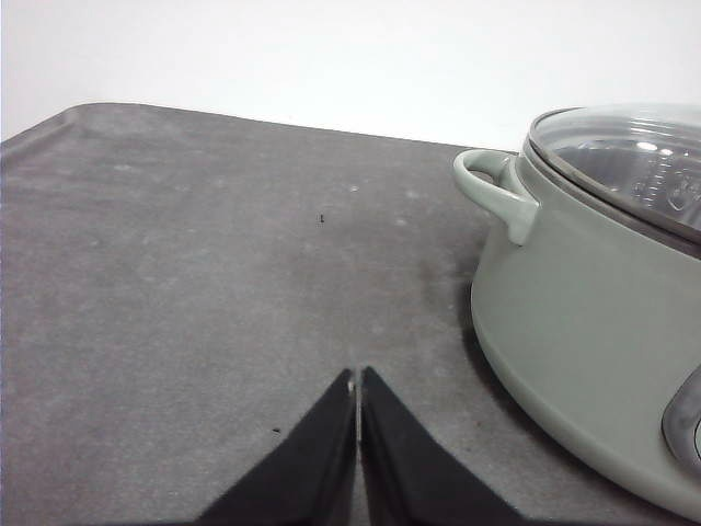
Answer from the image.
Q1. Which object, the surface at [15, 205] or the surface at [283, 492], has more distance to the camera?
A1. the surface at [15, 205]

Q2. Between the surface at [105, 479] and the surface at [245, 301], which is at greater depth?
A2. the surface at [245, 301]

Q3. If you measured straight from the surface at [245, 301] to the surface at [15, 205] with a ruler, what would you get, in centimeters?
A3. about 23.8 centimeters

Q4. How far do you reckon the surface at [105, 479] is from the surface at [58, 326], in centimeters?
A4. about 12.2 centimeters

Q5. Determine whether the surface at [229, 369] is located at a distance greater than 10 centimeters from the camera.
A5. yes

Q6. the depth at the surface at [58, 326], in centimeters?
A6. about 30.6 centimeters

